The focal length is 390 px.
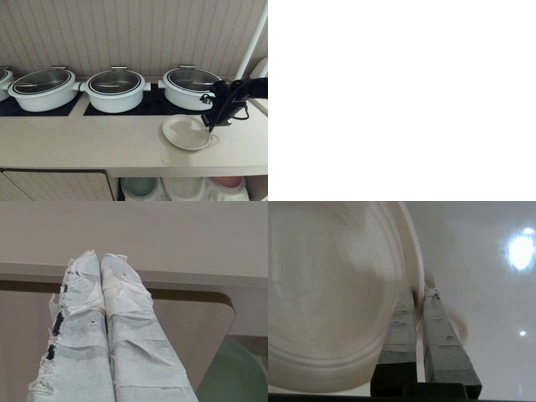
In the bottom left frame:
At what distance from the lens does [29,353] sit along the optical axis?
0.454m

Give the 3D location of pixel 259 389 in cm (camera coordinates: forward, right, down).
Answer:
(82.4, 24.1, 17.3)

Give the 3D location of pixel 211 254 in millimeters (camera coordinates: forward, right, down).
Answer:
(416, 77, -48)

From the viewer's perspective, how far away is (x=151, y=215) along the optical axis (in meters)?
0.455

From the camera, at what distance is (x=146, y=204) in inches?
18.52

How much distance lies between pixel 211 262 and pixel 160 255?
5.1 cm

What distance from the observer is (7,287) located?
1.251 feet

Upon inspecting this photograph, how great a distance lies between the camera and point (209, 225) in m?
0.457

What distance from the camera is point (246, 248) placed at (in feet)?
1.428

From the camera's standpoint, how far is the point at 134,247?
408 mm

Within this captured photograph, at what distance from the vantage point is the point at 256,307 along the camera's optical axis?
0.443m

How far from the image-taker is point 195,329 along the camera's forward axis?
1.461 ft

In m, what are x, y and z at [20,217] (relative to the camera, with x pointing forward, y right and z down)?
(0.416, -0.126, -0.094)
